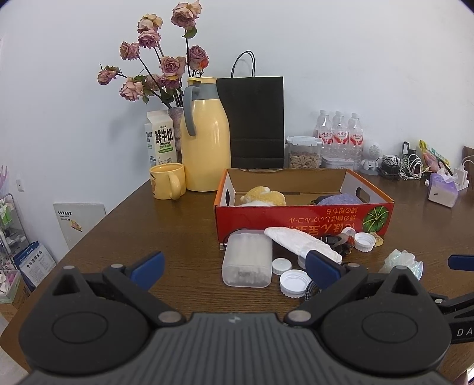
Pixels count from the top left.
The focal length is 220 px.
1. Which would turn out longer in real life, the frosted plastic case located at (249, 256) or the yellow jug?
The yellow jug
2. Would carrying the frosted plastic case located at (249, 256) to the yellow jug move it farther from the camera or closer to the camera?
Farther
3. To get to the frosted plastic case located at (249, 256), does the bag located at (252, 102) need to travel up or down in the frame?
Down
4. What displacement of the bag located at (252, 102), in camera-frame left/right, up/down and forward/back, would make it coincide with the yellow jug located at (204, 123)? Measure in cm.
Left 13.1 cm, down 10.9 cm, back 10.7 cm
5. Down or up: in the picture, where is the red box located at (300, 186) compared with the bag located at (252, 102)?
Down
6. Horizontal position check: is the red box located at (300, 186) right or left of the yellow jug in the image?
Right
7. The red box located at (300, 186) is fixed in place. Closer to the camera or farther from it: which way does the frosted plastic case located at (249, 256) have to go to reach it?
Farther
